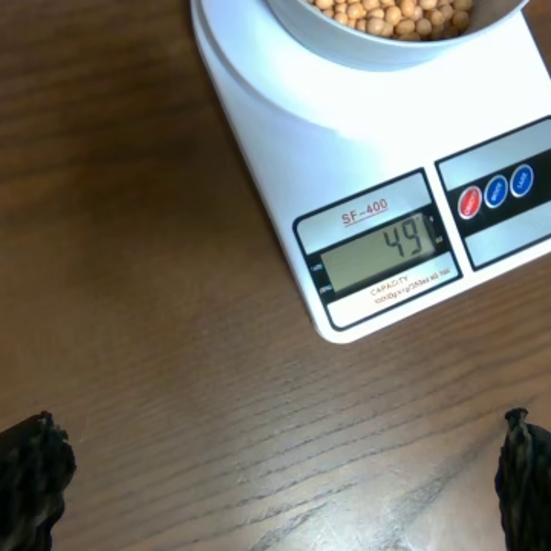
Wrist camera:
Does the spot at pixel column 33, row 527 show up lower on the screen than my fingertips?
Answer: Yes.
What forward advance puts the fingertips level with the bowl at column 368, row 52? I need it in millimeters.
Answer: 119 mm from the fingertips.
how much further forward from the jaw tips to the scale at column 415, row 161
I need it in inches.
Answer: About 6.2 in along the axis.
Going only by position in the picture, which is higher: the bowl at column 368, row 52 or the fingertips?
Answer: The bowl at column 368, row 52 is higher in the picture.
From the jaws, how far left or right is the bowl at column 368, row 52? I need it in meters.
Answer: Estimate: 0.029 m right.
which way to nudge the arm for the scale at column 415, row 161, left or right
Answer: Should be right.
